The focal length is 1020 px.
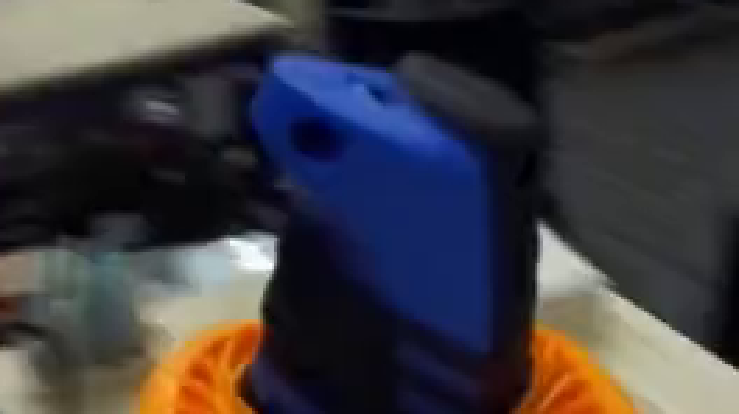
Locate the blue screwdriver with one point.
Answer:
(387, 283)

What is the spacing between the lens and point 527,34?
2.01m

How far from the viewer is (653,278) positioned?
8.776ft

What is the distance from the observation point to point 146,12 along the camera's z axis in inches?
104.83

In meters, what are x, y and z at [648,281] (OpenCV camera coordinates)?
(0.727, 0.195, 2.662)

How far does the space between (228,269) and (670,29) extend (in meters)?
3.95

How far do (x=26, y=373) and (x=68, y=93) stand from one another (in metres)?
1.35

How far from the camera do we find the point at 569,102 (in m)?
4.10

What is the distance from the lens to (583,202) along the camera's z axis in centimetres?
316.1

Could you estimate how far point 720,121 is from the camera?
3.76 metres

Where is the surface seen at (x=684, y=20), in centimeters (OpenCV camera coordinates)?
(143.1, -84.1, 473.1)

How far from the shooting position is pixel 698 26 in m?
4.83

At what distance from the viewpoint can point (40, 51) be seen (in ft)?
7.78

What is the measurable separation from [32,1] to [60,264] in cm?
219.7
